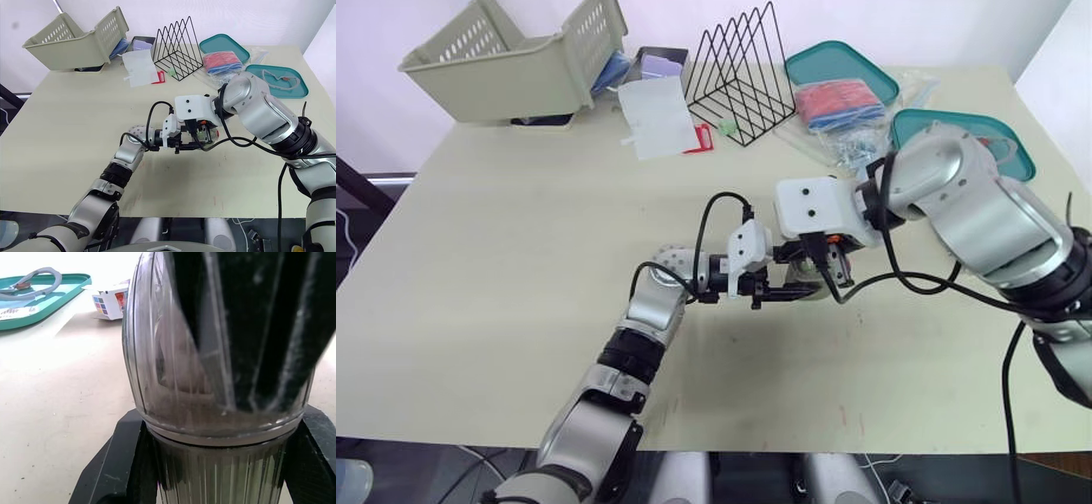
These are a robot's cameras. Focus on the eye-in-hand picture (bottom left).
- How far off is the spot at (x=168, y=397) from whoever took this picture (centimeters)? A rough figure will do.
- about 6 centimeters
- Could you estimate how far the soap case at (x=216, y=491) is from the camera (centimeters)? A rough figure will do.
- about 7 centimeters
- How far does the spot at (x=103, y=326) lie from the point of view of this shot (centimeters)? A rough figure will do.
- about 34 centimeters
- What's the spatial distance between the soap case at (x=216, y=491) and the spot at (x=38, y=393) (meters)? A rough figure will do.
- about 0.20 meters
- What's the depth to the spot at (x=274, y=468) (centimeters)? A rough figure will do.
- about 7 centimeters
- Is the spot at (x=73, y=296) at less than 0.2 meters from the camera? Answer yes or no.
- no
